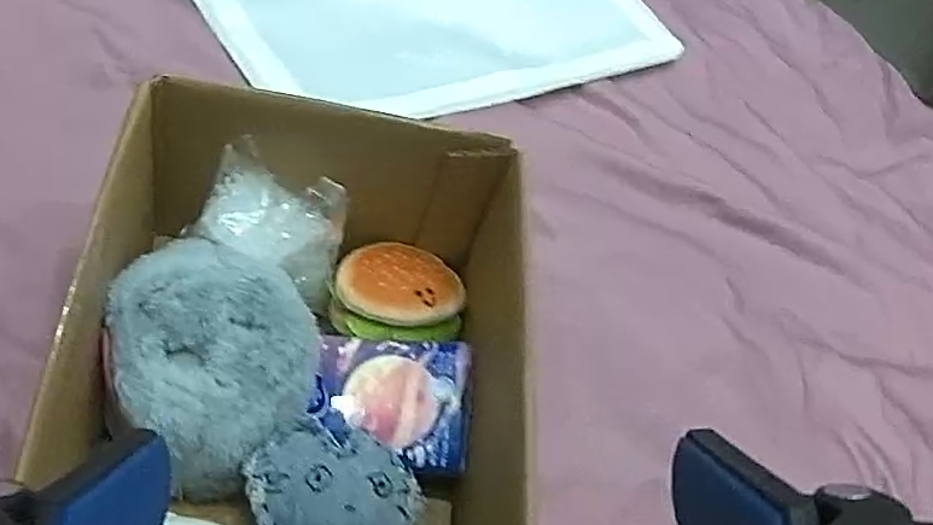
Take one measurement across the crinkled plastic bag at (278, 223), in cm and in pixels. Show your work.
True span ≈ 5.9 cm
Endpoints: (211, 189), (337, 253)
Apparent span = sqrt((337 - 211)^2 + (253 - 189)^2) = 141 px
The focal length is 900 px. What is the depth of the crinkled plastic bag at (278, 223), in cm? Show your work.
Distance from the camera = focal length * true span / apparent span = 900 * 5.9 / 141 = 37.7 cm
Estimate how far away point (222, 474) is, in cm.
30.2
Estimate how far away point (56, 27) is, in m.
0.453
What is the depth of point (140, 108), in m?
0.331
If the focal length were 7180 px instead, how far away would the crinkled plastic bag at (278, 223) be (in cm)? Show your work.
Distance from the camera = focal length * true span / apparent span = 7180 * 5.9 / 141 = 300.4 cm
